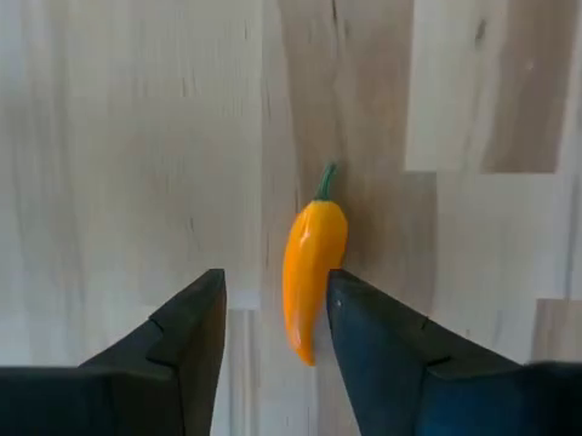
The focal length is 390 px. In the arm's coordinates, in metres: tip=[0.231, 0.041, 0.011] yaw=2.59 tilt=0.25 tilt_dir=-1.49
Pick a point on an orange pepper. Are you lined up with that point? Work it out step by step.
Orange pepper: at (313, 277)
Spot straight below the gripper: (283, 276)
Error right in the image ≈ 0.009 m
Error up in the image ≈ 0.000 m
Image right, in the arm's axes = (cos(yaw), sin(yaw)) = (cos(2.59), sin(2.59)) = (-0.852, 0.524)
Image up, in the arm's axes = (-sin(yaw), cos(yaw)) = (-0.524, -0.852)
Move = error right × image right + error up × image up = 0.009 × (-0.852, 0.524) + 0.000 × (-0.524, -0.852) = (-0.008, 0.005) m
Goal = tip + move = (0.231, 0.041) + (-0.008, 0.005) = (0.223, 0.046) m
Length of the move = √((-0.008)² + 0.005²) = 0.009 m
Lined up (within 0.02 m)? 0.009 < 0.02, so yes
